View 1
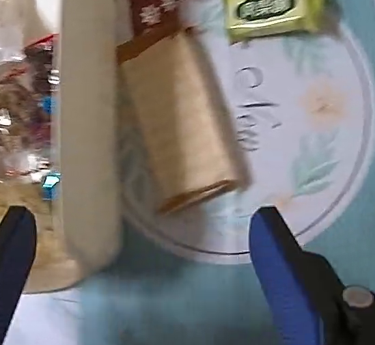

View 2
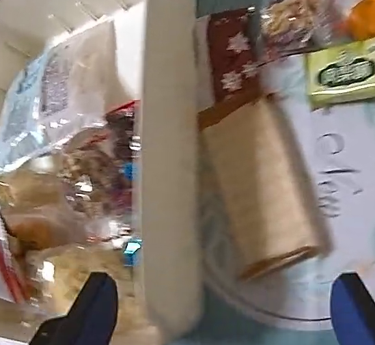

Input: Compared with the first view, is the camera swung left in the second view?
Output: Yes.
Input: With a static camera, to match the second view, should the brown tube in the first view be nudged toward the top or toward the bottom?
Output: Toward the bottom.
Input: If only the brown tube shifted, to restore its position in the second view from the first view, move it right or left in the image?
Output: Right.
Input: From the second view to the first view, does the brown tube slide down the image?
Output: No.
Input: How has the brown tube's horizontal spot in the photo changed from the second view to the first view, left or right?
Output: Left.
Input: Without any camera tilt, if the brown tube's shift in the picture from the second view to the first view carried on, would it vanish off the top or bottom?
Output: Top.
